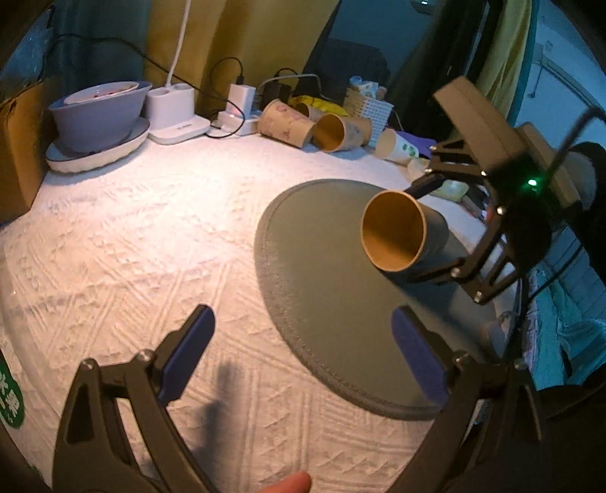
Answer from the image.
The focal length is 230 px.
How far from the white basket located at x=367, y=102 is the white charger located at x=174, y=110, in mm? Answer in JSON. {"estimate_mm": 415}
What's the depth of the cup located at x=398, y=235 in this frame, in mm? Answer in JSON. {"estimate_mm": 234}
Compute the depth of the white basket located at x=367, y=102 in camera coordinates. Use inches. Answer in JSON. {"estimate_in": 17.9}
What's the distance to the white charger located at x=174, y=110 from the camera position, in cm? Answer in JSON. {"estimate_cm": 28.3}
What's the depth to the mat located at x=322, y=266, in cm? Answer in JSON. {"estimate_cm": 19.5}
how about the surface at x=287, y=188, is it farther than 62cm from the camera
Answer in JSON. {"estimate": false}
